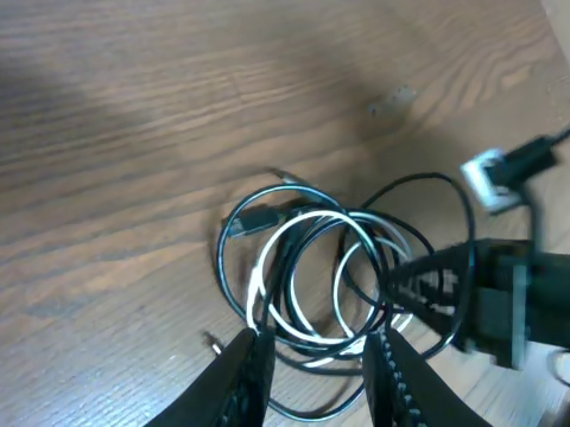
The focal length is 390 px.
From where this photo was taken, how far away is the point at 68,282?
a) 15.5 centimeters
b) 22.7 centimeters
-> b
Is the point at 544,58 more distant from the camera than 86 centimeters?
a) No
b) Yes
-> a
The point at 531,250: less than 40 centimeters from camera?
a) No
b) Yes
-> b
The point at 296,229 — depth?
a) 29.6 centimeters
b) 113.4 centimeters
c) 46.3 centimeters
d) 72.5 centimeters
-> a
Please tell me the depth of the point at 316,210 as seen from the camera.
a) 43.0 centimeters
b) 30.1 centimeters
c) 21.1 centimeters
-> b
